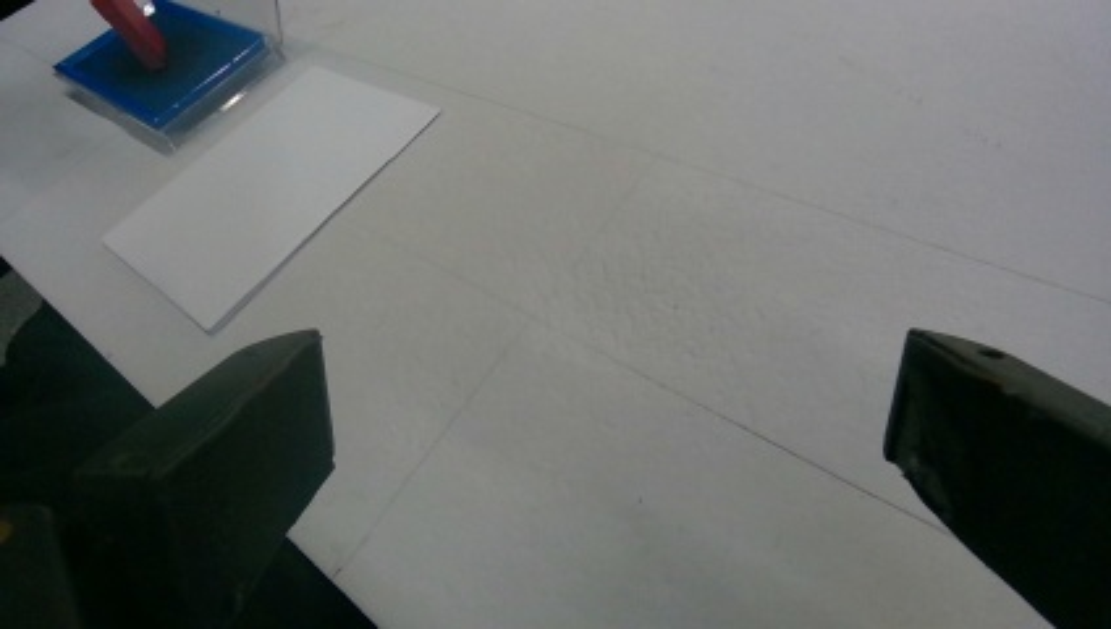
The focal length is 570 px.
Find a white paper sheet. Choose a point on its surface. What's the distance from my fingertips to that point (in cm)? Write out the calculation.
Where the fingertips would meet: pixel (599, 347), depth ≈ 11.2 cm
White paper sheet: pixel (205, 239), depth ≈ 26.9 cm
Forward = object depth − fingertip depth = 26.9 − 11.2 = 15.7 cm
Right of the fingertips ≈ -17.5 cm
Down from the fingertips ≈ -4.2 cm
Straight-line distance = √(forward² + right² + down²) = √(15.7² + (-17.5)² + (-4.2)²) = 23.9 cm
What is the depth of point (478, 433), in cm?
19.2
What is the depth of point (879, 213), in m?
0.21
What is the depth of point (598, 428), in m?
0.18
